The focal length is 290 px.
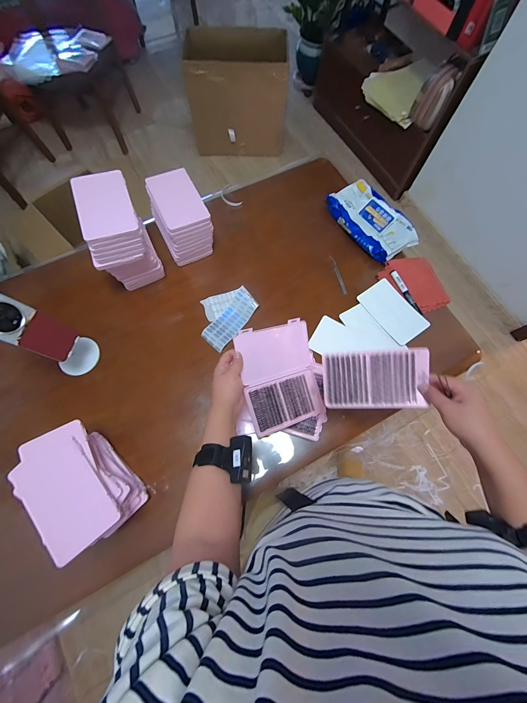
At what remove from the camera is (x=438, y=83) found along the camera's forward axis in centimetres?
138.8

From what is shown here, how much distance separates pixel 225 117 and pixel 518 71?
147.7 centimetres

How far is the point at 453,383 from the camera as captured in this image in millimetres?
457

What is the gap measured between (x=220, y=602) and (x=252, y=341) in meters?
0.429

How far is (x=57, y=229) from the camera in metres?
1.455

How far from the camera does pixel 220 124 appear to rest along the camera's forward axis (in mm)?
1879

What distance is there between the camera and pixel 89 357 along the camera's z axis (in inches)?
28.74

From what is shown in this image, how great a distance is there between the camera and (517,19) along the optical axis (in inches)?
44.04

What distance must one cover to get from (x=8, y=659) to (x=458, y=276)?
265.0cm

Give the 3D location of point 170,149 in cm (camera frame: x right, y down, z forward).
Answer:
(-71.3, -154.8, 223.5)

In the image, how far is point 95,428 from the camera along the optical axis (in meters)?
0.672

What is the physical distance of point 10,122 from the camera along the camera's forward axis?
189.1 centimetres

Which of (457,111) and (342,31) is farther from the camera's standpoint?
(342,31)

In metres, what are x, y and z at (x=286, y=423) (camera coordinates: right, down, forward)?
(0.051, 0.160, 0.642)

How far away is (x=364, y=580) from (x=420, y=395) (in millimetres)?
324

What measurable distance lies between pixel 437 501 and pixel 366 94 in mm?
2257

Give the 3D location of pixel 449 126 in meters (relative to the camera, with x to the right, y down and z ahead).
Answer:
(0.955, -1.156, 1.498)

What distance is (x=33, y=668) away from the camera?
106.2 cm

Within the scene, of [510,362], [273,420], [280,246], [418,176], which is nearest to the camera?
[273,420]

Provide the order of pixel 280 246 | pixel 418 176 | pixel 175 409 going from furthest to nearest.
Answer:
pixel 418 176 > pixel 280 246 > pixel 175 409

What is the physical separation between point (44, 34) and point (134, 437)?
2629 millimetres

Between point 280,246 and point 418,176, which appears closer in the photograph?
point 280,246

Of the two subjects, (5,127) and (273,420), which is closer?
(273,420)
